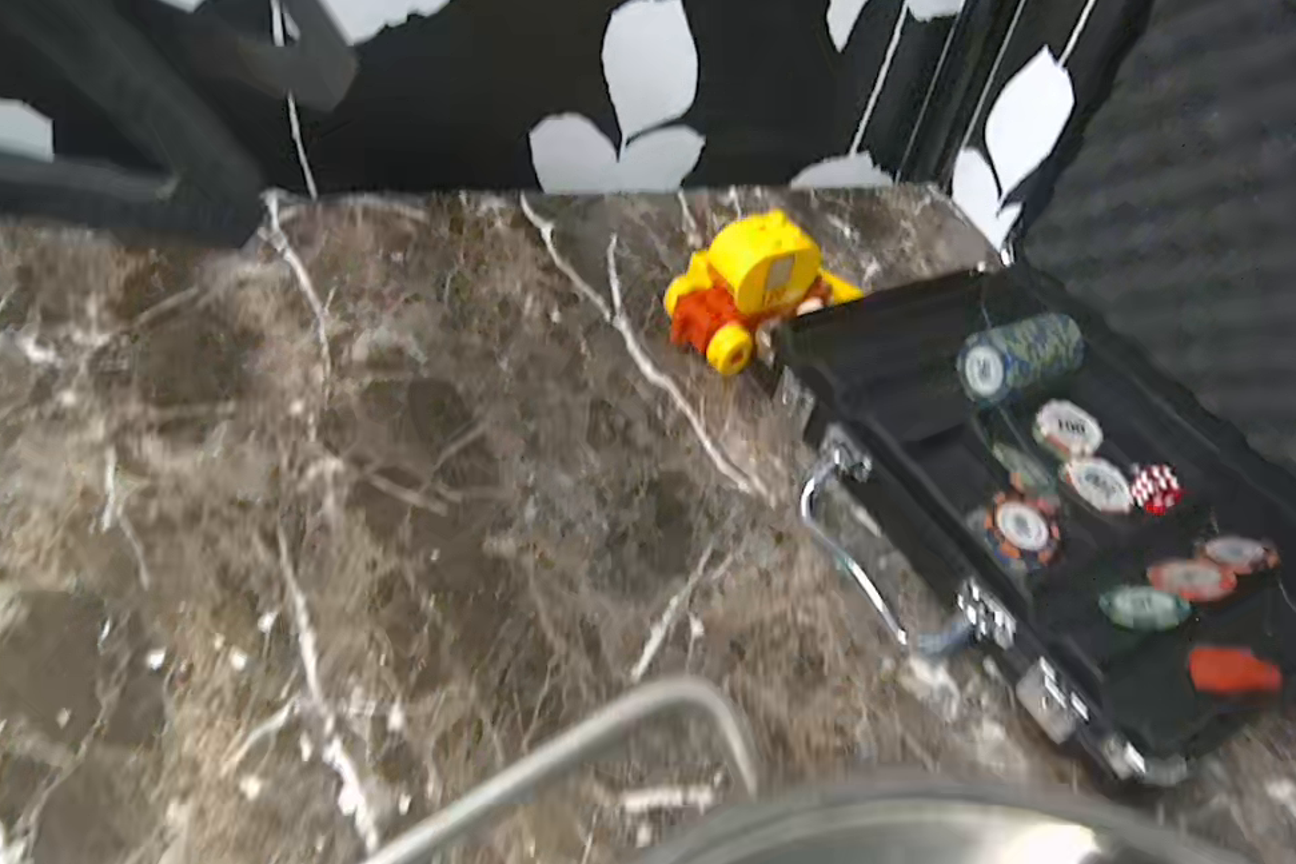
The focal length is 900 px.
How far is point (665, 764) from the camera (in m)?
0.372
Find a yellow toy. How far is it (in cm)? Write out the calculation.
Pixel: (757, 279)
Edges: (673, 336), (818, 246)
Size in the image = sqrt((818 - 673)^2 + (336 - 246)^2) = 171 px
Real size ≈ 9.7 cm
Distance = focal length * real size / size in the image = 900 * 9.7 / 171 = 51.1 cm
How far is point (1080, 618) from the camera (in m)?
0.444
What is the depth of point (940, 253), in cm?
67.0
